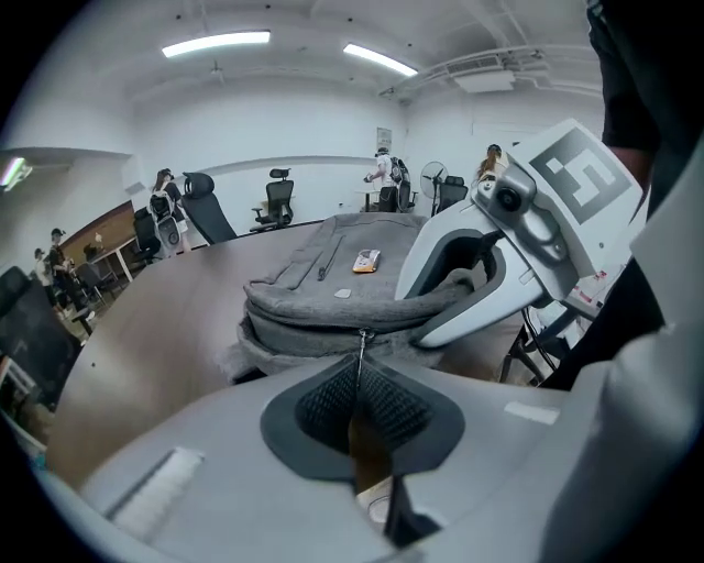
**Question:** Tell me how far into the scene the surface at (438, 276) sits, measured from the camera.
**Answer:** Roughly 0.14m

**Question:** Tell me how far into the scene the surface at (257, 140) sits, measured from the camera.
**Answer:** Roughly 2.15m

**Question:** Tell me how far into the scene the surface at (264, 199) sits, measured from the camera.
**Answer:** Roughly 2.77m

**Question:** Tell me how far into the scene the surface at (239, 159) sits, measured from the camera.
**Answer:** Roughly 2.17m

**Question:** Tell me how far into the scene the surface at (292, 239) sits, measured from the camera.
**Answer:** Roughly 0.56m

**Question:** Tell me how far into the scene the surface at (439, 151) sits, measured from the camera.
**Answer:** Roughly 2.82m

**Question:** Distance of the surface at (243, 155) from the lens?
**Answer:** Roughly 2.17m

